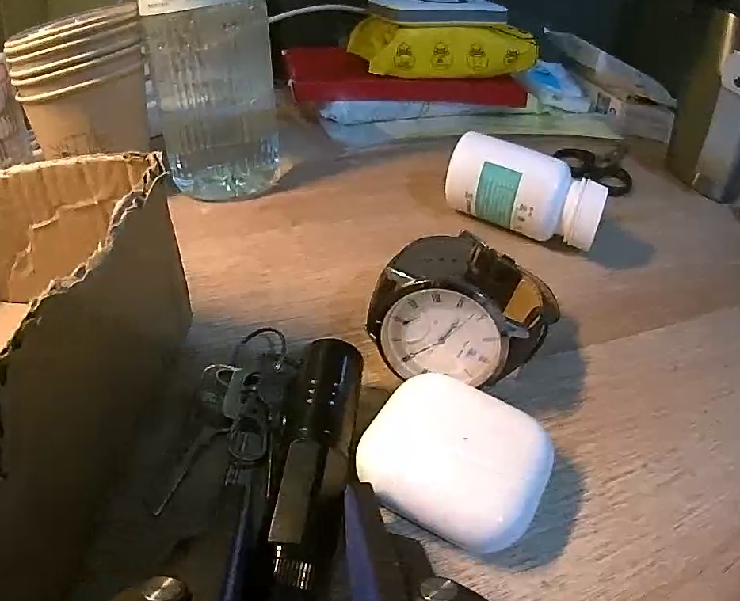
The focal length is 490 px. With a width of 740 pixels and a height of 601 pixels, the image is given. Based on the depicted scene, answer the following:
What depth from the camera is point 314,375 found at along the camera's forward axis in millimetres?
140

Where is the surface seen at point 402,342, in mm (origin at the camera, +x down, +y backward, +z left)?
(13, -150, -10)

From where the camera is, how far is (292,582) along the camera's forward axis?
0.306ft

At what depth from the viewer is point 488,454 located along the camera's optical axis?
121mm

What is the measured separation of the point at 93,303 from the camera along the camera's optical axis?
10.1 centimetres

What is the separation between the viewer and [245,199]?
25.5 centimetres

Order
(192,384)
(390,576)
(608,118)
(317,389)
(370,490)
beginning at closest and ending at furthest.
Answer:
(390,576), (370,490), (317,389), (192,384), (608,118)

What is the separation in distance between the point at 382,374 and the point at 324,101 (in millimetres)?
236

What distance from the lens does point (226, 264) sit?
21.1 centimetres

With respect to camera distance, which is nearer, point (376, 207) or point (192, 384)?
point (192, 384)

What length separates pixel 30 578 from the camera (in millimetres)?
76

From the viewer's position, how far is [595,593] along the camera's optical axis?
11.1 cm

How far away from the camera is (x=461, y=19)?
1.016 ft

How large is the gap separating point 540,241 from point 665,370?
0.091 metres

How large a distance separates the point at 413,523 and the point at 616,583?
0.218 feet

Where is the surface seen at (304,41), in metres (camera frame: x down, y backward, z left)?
(-0.274, -0.459, 0.058)

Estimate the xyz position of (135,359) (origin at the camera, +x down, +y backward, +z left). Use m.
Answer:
(0.016, -0.129, 0.068)

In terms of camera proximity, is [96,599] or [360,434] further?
[360,434]

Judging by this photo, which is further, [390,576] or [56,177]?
[56,177]

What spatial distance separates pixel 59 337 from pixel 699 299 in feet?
0.899

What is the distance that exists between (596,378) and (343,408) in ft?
0.336

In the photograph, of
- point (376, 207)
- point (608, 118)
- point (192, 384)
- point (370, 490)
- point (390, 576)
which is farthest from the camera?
point (608, 118)

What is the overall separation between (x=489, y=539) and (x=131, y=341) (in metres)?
0.111
